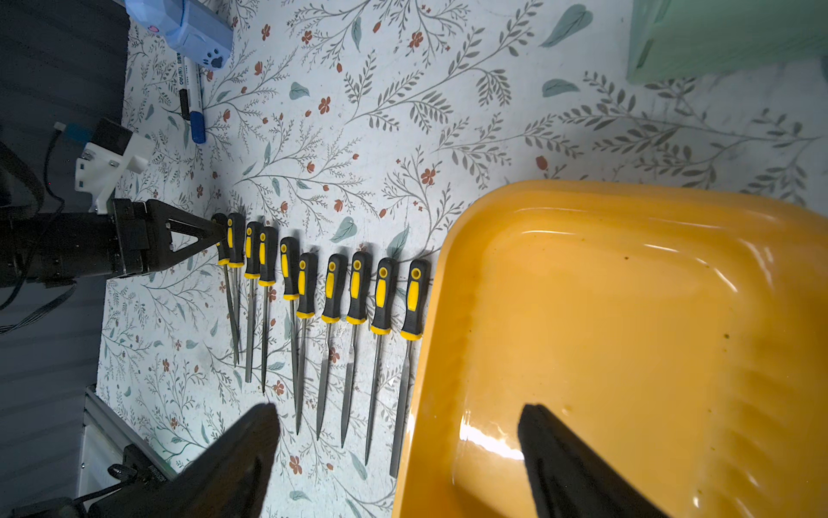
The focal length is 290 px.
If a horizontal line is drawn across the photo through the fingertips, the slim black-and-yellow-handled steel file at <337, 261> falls above it.
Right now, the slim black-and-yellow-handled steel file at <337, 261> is 8 in from the gripper tips.
